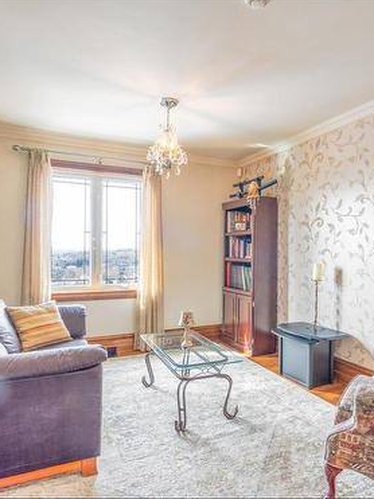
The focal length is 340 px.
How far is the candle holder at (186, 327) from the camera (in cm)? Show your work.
Endpoints: (186, 310), (184, 349)
Real size ≈ 28.0 cm
Apparent size = sqrt((186 - 184)^2 + (349 - 310)^2) = 39 px
Depth = focal length * real size / apparent size = 340 * 28.0 / 39 = 244.1 cm
